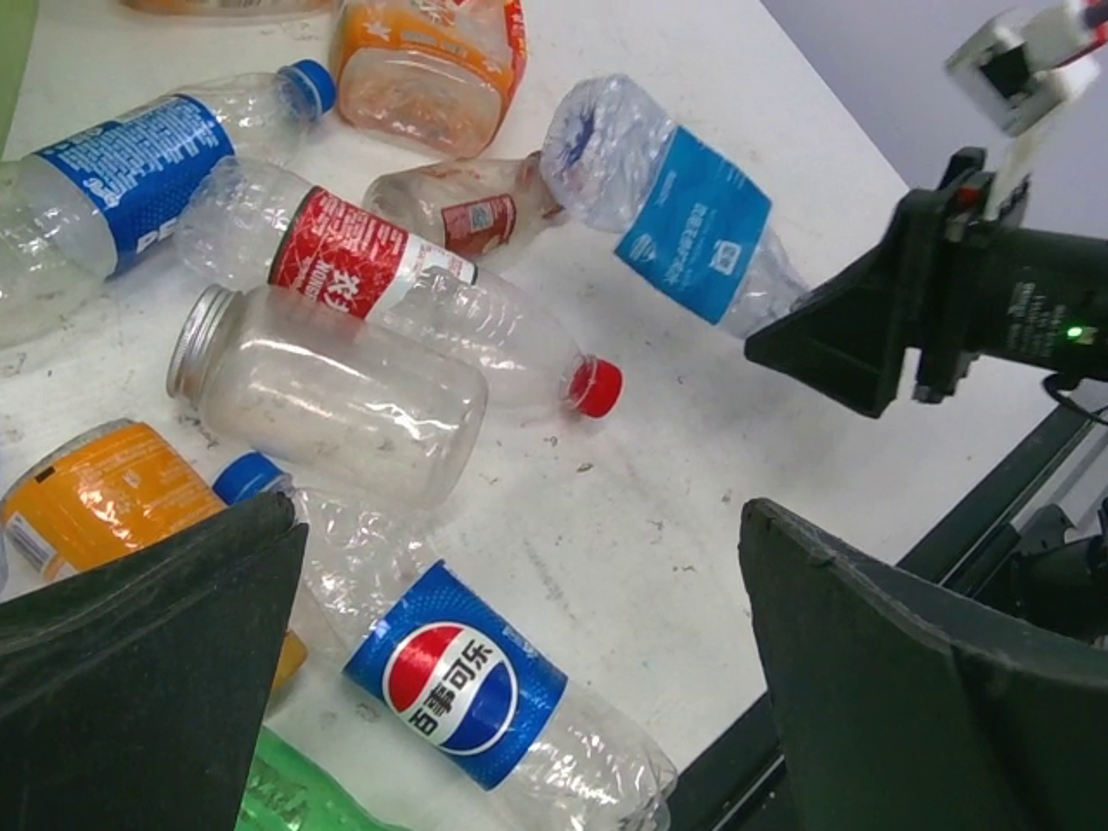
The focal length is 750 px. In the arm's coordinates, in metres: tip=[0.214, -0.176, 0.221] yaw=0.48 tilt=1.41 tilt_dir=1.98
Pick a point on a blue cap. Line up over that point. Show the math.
Blue cap: pixel (251, 471)
Where the gripper would land: (335, 673)
Gap right in the picture ≈ -0.047 m
Gap up in the picture ≈ 0.079 m
Picture right, in the arm's axes = (cos(yaw), sin(yaw)) = (cos(0.48), sin(0.48)) = (0.887, 0.462)
Picture up, in the arm's axes = (-sin(yaw), cos(yaw)) = (-0.462, 0.887)
Move = gap right × picture right + gap up × picture up = -0.047 × (0.887, 0.462) + 0.079 × (-0.462, 0.887) = (-0.078, 0.048) m
Goal = tip + move = (0.214, -0.176) + (-0.078, 0.048) = (0.136, -0.128) m
Length of the move = √((-0.078)² + 0.048²) = 0.092 m
Lined up before moving (within 0.02 m)? 0.092 ≥ 0.02, so no
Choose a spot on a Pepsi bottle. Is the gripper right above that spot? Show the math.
Pepsi bottle: pixel (573, 769)
Where the gripper would land: (335, 673)
Gap right in the picture ≈ 0.095 m
Gap up in the picture ≈ -0.032 m
Picture right, in the arm's axes = (cos(yaw), sin(yaw)) = (cos(0.48), sin(0.48)) = (0.887, 0.462)
Picture up, in the arm's axes = (-sin(yaw), cos(yaw)) = (-0.462, 0.887)
Move = gap right × picture right + gap up × picture up = 0.095 × (0.887, 0.462) + (-0.032) × (-0.462, 0.887) = (0.099, 0.016) m
Goal = tip + move = (0.214, -0.176) + (0.099, 0.016) = (0.313, -0.160) m
Length of the move = √(0.099² + 0.016²) = 0.100 m
Lined up (within 0.02 m)? 0.100 ≥ 0.02, so no
